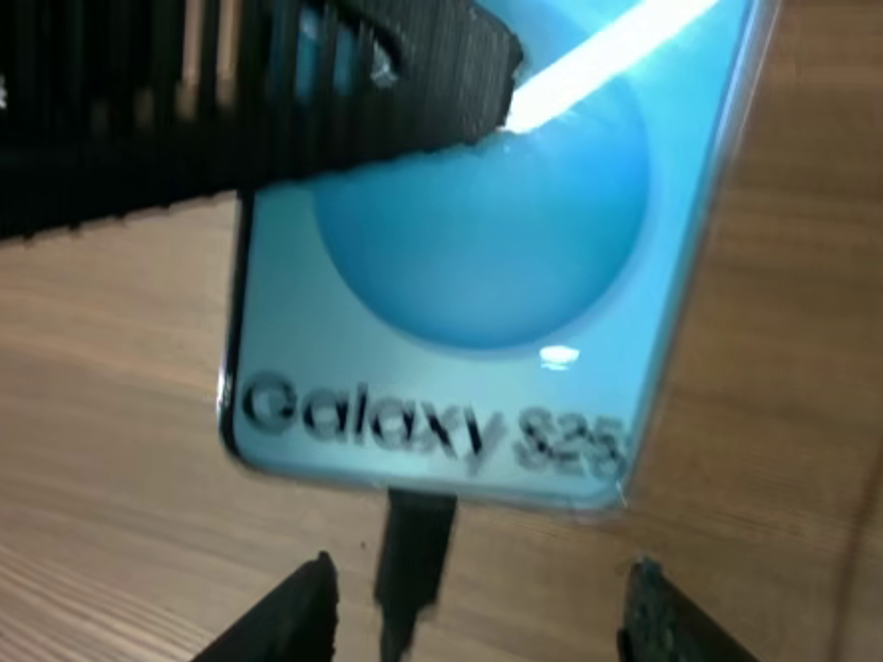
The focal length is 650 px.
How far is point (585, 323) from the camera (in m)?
0.104
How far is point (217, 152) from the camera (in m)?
0.079
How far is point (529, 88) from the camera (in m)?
0.094
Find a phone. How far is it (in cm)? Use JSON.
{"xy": [462, 275], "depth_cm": 10.2}
